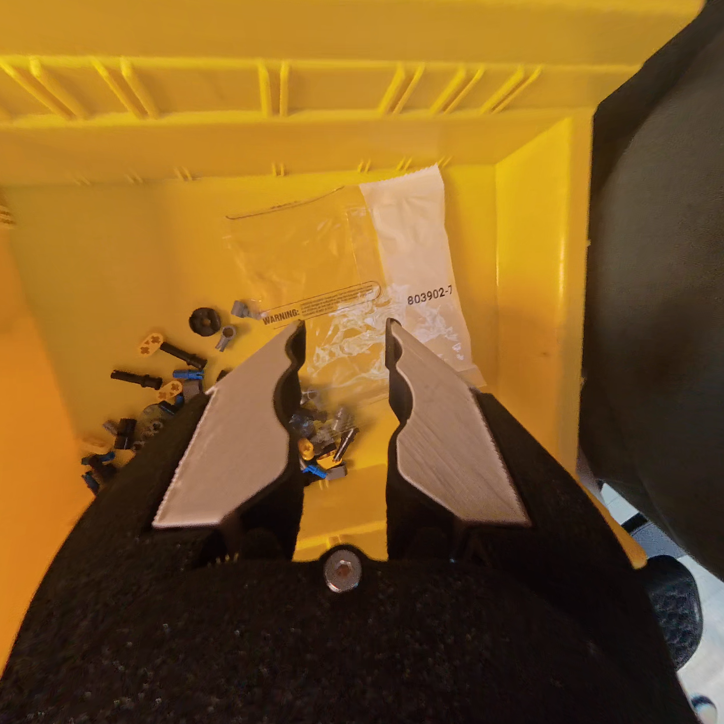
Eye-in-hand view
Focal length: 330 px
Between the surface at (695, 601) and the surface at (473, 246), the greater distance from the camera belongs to the surface at (695, 601).
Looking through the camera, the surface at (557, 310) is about 18.2 cm away.
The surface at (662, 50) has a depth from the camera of 18.4 cm.
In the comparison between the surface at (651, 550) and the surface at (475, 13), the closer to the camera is the surface at (475, 13).
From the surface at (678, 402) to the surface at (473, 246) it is 14.6 cm.
